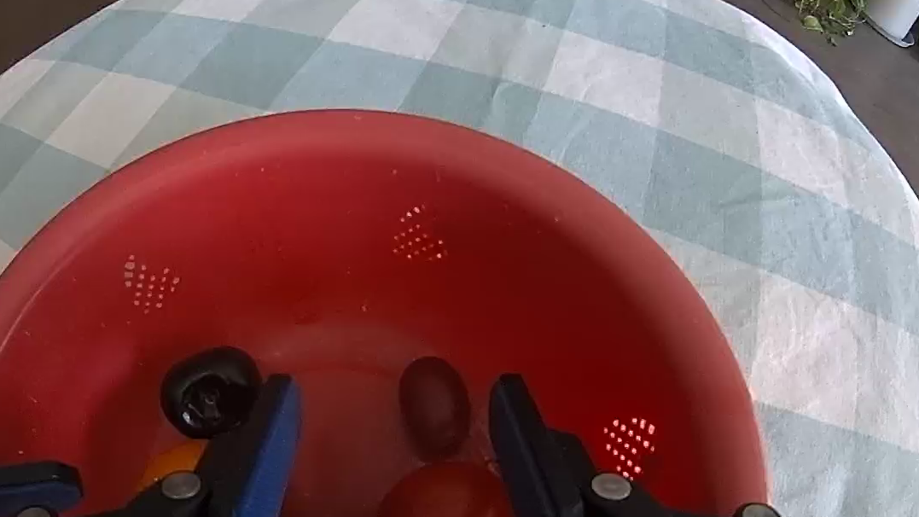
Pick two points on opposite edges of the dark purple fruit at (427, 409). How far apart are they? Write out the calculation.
Actual span ≈ 1.9 cm
Endpoints: (402, 416), (469, 399)
Apparent span = √((469 - 402)² + (416 - 399)²) = 69 px
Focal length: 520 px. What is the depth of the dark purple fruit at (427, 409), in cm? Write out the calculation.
Depth = focal length · actual span / apparent span = 520 · 1.9 / 69 = 14.3 cm
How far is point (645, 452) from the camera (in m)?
0.106
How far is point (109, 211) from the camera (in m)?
0.125
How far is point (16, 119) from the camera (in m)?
0.229
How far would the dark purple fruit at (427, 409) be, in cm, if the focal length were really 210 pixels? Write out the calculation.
Depth = focal length · actual span / apparent span = 210 · 1.9 / 69 = 5.8 cm
